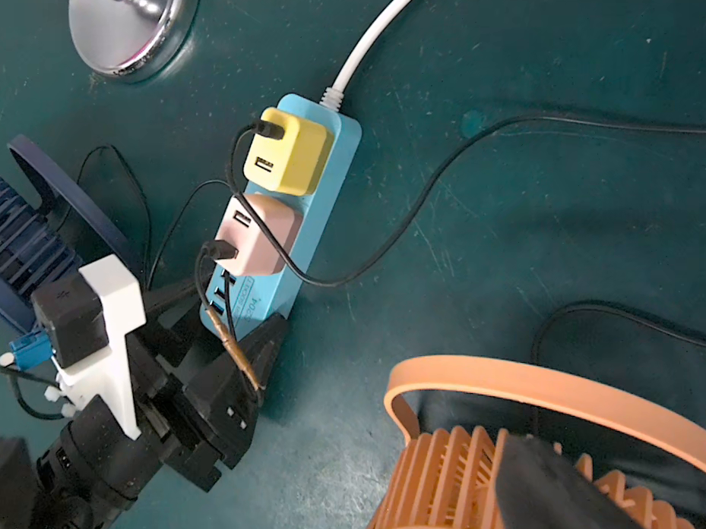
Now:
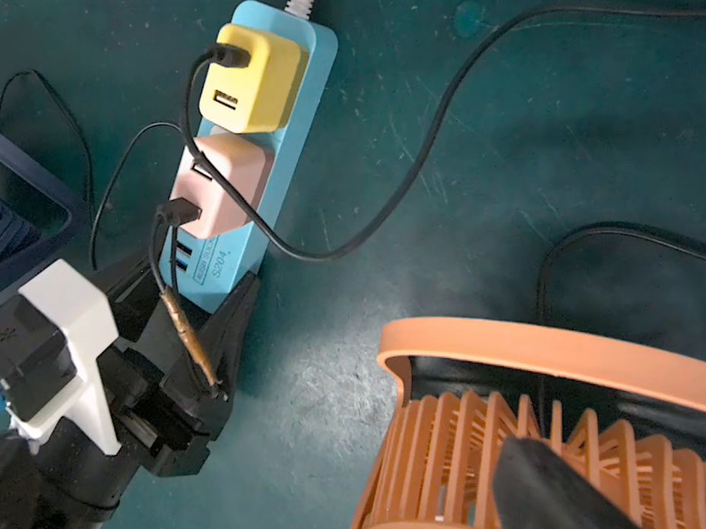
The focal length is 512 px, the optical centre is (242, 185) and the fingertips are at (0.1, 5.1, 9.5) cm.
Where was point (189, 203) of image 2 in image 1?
[229, 245]
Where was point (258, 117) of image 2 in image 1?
[289, 180]
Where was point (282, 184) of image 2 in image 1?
[310, 243]
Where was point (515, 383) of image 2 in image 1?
[516, 426]
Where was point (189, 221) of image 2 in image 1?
[227, 259]
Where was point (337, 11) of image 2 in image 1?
[366, 112]
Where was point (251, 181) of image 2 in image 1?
[282, 232]
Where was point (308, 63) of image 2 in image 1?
[333, 143]
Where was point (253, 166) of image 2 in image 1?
[284, 221]
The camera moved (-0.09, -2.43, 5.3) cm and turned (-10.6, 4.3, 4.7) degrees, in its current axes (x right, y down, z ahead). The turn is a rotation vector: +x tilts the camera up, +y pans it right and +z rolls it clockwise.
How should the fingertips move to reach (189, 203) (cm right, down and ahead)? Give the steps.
Same point in image 1: (229, 245)
Lens distortion: small, but non-square pixels can throw off triangulation
Estimated depth: about 26.3 cm
Right of the camera = (x - centre x) * depth / focal length = (189 - 242) * 26.3 / 512 = -2.7 cm
Down from the camera = (y - centre y) * depth / focal length = (203 - 185) * 26.3 / 512 = 0.9 cm
Offset = (right, down, depth) - fingertips = (-2.7, 0.9, 26.3) - (0.1, 5.1, 9.5) = (-2.8, -4.2, 16.8) cm
Between the fingers? no
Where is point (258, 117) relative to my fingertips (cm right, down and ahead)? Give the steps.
Same point in image 1: (289, 180)
Lens distortion: small, but non-square pixels can throw off triangulation
Estimated depth: about 24.2 cm
Right of the camera: about 0.7 cm
Down from the camera: about -3.0 cm
Offset = (right, down, depth) - fingertips = (0.7, -3.0, 24.2) - (0.1, 5.1, 9.5) = (0.6, -8.1, 14.7) cm
Between the fingers? no
